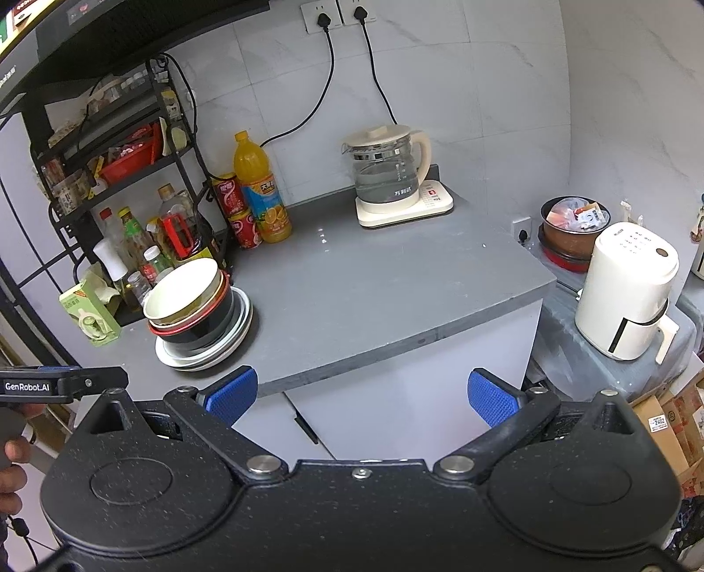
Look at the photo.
> What's the depth to the pot @ (572, 229)?
approximately 763 mm
> What's the depth to the white appliance @ (625, 295)?
approximately 481 mm
> What's the depth to the spot at (265, 276)?
approximately 669 mm
> What's the depth to the spot at (442, 184)?
approximately 842 mm
> What's the depth to the spot at (164, 373)?
approximately 504 mm
